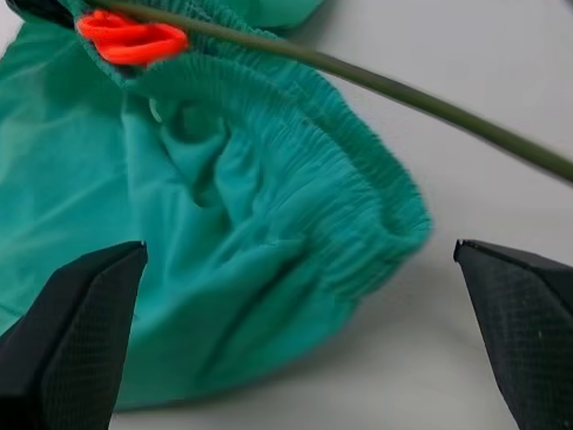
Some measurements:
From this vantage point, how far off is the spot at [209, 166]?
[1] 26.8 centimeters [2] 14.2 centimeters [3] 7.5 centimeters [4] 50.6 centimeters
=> 2
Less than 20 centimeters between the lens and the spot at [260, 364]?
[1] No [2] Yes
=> 2
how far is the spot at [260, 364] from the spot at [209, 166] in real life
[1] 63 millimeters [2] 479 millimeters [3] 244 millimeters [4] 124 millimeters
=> 1
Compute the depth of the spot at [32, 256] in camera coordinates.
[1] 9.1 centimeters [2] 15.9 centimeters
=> 2
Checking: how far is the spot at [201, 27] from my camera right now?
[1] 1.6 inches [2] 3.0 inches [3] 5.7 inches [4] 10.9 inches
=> 3
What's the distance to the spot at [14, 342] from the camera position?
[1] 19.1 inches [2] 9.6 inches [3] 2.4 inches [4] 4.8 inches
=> 3
